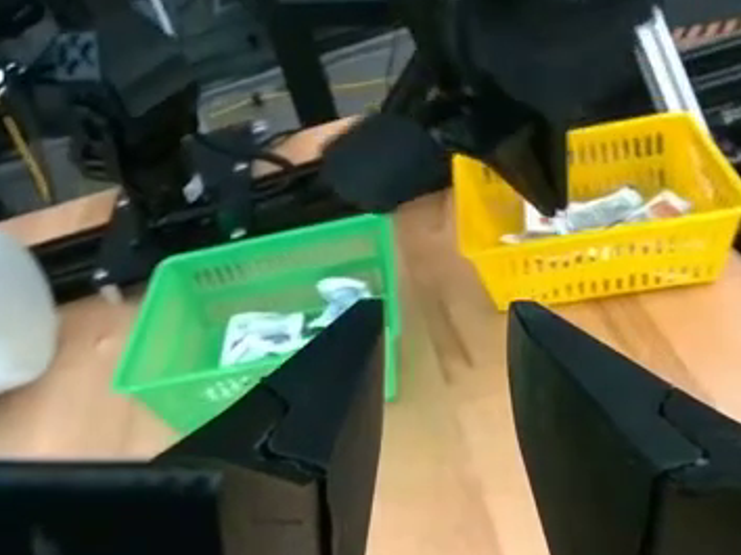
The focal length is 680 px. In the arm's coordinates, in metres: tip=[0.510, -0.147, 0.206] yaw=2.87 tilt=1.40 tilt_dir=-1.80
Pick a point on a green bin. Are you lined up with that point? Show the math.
Green bin: pixel (273, 331)
Going straight down, the gripper lands: below the image
Gap right in the image ≈ -0.125 m
Gap up in the image ≈ 0.245 m
Image right, in the arm's axes = (cos(yaw), sin(yaw)) = (cos(2.87), sin(2.87)) = (-0.963, 0.268)
Image up, in the arm's axes = (-sin(yaw), cos(yaw)) = (-0.268, -0.963)
Move = gap right × image right + gap up × image up = -0.125 × (-0.963, 0.268) + 0.245 × (-0.268, -0.963) = (0.055, -0.269) m
Goal = tip + move = (0.510, -0.147) + (0.055, -0.269) = (0.565, -0.416) m
Distance to move = √(0.055² + (-0.269)²) = 0.275 m
Lined up (within 0.02 m)? 0.275 ≥ 0.02, so no
